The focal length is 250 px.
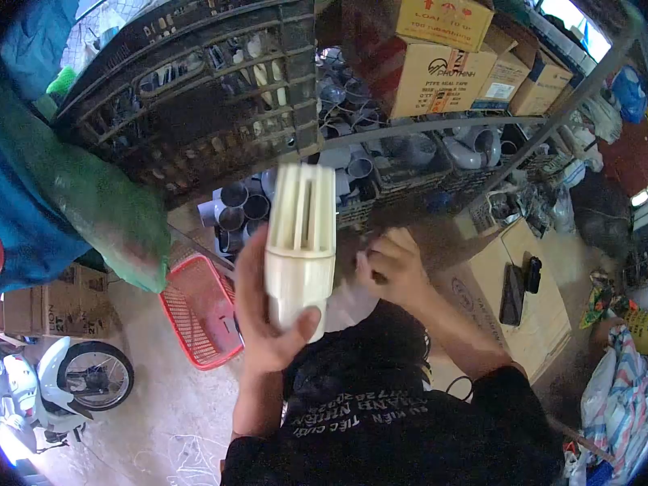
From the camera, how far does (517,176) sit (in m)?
1.050

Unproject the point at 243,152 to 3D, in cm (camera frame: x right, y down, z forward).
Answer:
(-12.7, -14.3, 36.3)

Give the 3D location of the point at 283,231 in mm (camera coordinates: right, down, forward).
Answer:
(-34, -9, 204)

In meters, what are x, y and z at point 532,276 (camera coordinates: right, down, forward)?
(0.618, 0.099, 0.545)

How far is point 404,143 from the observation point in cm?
110.4

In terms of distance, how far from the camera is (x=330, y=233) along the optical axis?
8.48 inches

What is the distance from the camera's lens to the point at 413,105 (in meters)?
0.428

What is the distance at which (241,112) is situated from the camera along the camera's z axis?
0.287 metres

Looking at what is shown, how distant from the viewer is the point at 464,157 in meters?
0.945

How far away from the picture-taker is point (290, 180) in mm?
201

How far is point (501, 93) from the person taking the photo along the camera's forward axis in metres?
0.425

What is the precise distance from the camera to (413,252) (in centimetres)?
30.4
